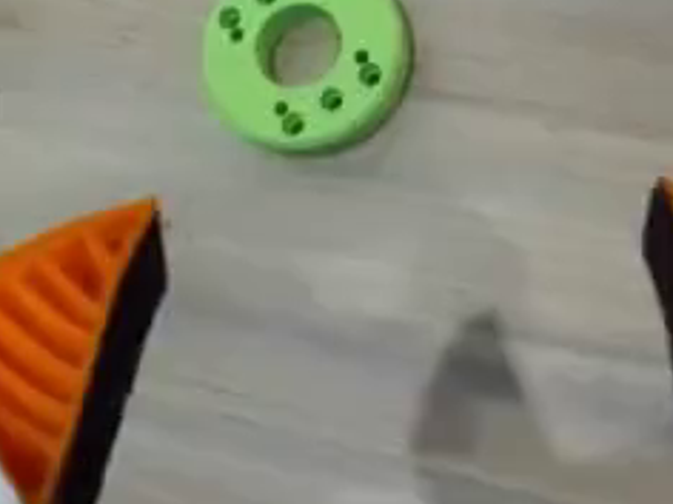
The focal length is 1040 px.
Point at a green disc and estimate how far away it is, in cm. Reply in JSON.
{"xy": [295, 118], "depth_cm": 43.7}
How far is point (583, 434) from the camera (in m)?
0.402
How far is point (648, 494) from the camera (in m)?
0.392
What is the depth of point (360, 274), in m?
0.435
